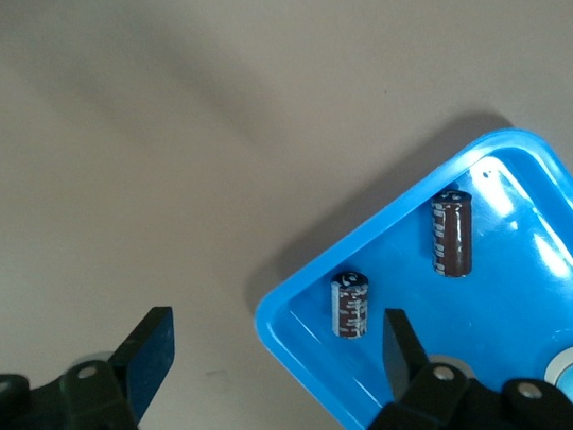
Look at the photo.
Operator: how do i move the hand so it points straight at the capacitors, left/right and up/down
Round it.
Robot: Right: 0.12 meters, up: 0.01 meters
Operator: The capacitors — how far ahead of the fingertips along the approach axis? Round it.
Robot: 0.14 meters
